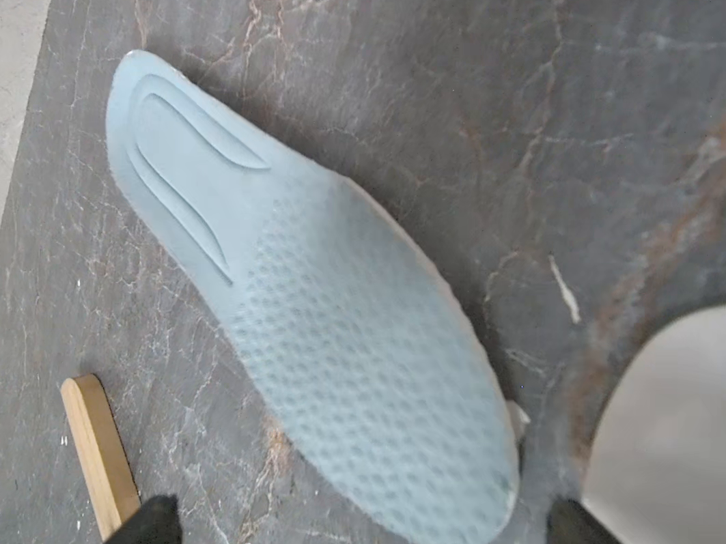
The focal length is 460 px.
Work out how long the pale dimpled grey-white insole located at (423, 435) is. -> close to 20.8 centimeters
camera to the pale dimpled grey-white insole located at (423, 435) distance pls -> 12.9 centimeters.
